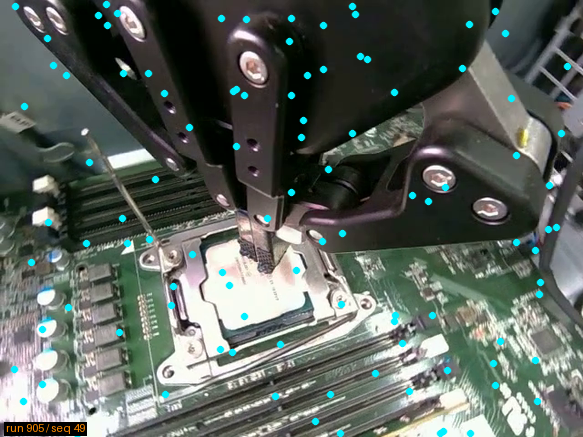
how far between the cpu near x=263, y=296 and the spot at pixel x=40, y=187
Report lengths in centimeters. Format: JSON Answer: {"result_cm": 12.5}
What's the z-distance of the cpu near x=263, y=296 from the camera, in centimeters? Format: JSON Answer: {"result_cm": 16.6}
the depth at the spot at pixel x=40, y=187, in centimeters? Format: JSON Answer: {"result_cm": 17.9}
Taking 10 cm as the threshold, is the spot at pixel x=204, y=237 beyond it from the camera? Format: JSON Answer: {"result": true}
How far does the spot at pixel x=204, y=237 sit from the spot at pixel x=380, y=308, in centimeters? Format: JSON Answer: {"result_cm": 9.3}
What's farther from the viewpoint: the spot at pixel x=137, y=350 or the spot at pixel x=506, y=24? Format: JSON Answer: {"result": "spot at pixel x=506, y=24"}
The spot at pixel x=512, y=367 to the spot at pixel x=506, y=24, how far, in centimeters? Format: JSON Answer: {"result_cm": 19.9}
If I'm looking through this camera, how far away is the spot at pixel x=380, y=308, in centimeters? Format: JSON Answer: {"result_cm": 17.3}
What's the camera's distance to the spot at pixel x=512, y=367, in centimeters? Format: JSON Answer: {"result_cm": 16.2}
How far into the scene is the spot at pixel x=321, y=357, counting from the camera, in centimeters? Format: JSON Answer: {"result_cm": 15.8}
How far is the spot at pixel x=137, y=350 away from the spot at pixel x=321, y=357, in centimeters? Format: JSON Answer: {"result_cm": 8.1}
